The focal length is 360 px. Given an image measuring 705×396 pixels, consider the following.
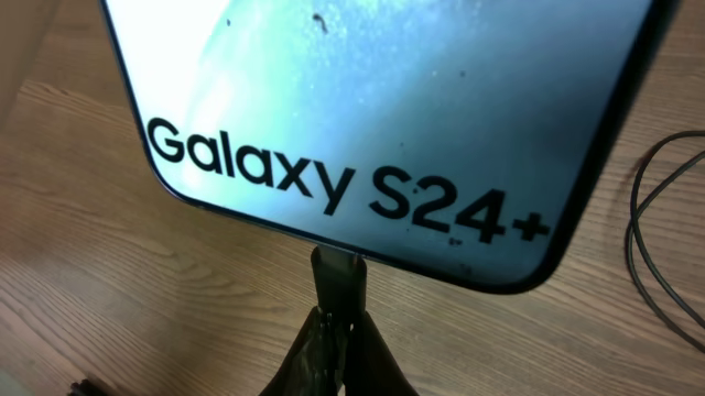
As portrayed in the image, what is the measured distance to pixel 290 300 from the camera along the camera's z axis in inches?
16.48

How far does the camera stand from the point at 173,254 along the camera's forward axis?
0.48m

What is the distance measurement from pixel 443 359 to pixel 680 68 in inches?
14.48

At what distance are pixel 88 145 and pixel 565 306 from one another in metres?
0.69

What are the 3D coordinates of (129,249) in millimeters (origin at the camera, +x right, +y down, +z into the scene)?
(-312, 75, 503)

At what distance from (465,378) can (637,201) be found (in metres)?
0.24

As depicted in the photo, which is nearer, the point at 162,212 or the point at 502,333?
the point at 502,333

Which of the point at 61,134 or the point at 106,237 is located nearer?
the point at 106,237

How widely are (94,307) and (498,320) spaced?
533 mm

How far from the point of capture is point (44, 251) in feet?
1.81

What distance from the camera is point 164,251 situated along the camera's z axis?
1.590 ft

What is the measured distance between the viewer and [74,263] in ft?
1.74

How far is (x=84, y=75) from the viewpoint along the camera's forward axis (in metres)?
0.60

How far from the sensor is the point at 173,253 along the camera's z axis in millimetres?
480

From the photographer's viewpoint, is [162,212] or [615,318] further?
[162,212]

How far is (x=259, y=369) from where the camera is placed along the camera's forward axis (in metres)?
0.41

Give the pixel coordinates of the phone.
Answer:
(375, 99)

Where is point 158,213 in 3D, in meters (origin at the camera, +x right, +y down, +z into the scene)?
(-0.269, 0.024, 0.500)
